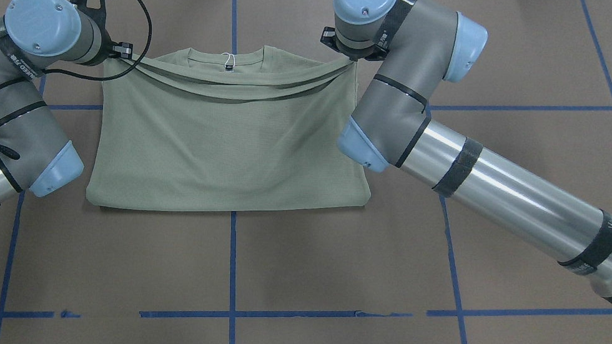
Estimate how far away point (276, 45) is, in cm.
95.0
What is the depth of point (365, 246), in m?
0.80
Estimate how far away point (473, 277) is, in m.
0.79
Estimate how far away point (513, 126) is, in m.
0.89
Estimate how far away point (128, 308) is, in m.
0.76
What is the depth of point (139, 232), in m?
0.81
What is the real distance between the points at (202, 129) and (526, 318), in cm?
67.4
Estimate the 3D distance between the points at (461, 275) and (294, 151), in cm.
37.5
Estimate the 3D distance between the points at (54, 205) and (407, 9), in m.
0.68
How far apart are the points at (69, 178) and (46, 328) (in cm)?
32.8
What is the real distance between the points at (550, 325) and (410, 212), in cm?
29.6
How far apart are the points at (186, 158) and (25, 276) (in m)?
0.35
